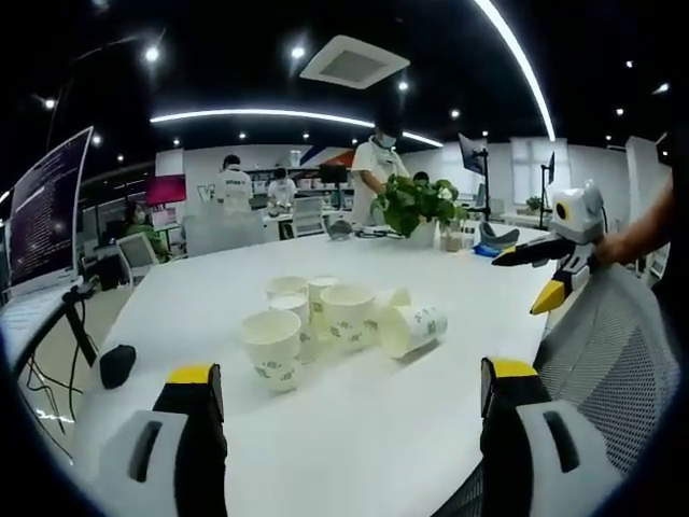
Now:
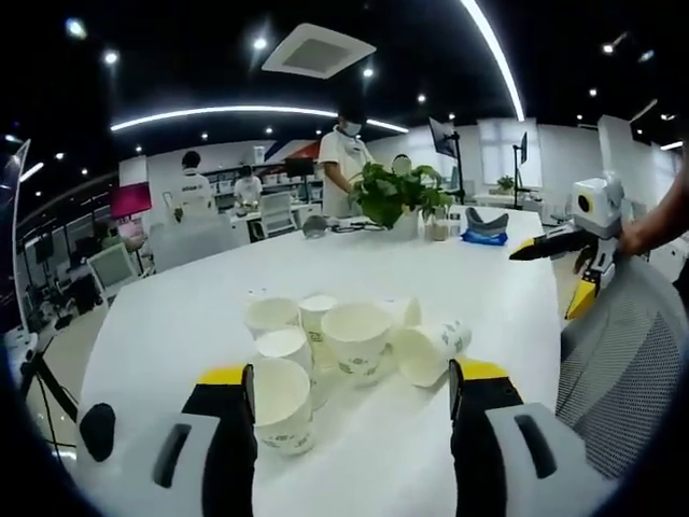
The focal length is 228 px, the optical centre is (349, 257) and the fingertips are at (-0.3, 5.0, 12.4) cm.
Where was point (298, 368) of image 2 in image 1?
[294, 315]
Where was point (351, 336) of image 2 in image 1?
[341, 301]
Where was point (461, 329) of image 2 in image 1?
[436, 314]
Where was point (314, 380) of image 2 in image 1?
[308, 336]
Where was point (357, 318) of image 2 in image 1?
[350, 291]
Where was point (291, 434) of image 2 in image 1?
[279, 362]
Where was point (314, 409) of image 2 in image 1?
[305, 360]
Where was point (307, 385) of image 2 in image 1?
[298, 326]
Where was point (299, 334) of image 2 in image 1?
[303, 297]
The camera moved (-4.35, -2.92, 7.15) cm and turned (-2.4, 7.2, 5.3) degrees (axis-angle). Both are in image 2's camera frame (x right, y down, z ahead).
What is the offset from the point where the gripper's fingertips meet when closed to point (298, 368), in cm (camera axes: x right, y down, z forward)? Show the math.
In image 1: (294, 315)
Lens distortion: too large to triangulate
Estimated depth ≈ 17.2 cm
Right of the camera ≈ -4.3 cm
Down from the camera ≈ 9.4 cm
Offset = (right, down, depth) − fingertips = (-4.3, 9.4, 17.2) − (-0.3, 5.0, 12.4) = (-4.0, 4.4, 4.8) cm
Is that point where the fingertips would close? no
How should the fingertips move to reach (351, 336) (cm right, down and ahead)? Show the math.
In image 1: (341, 301)
Lens distortion: too large to triangulate
Estimated depth ≈ 21.0 cm
Right of the camera ≈ 0.2 cm
Down from the camera ≈ 7.6 cm
Offset = (right, down, depth) − fingertips = (0.2, 7.6, 21.0) − (-0.3, 5.0, 12.4) = (0.5, 2.6, 8.6) cm
Is that point where the fingertips would close? no
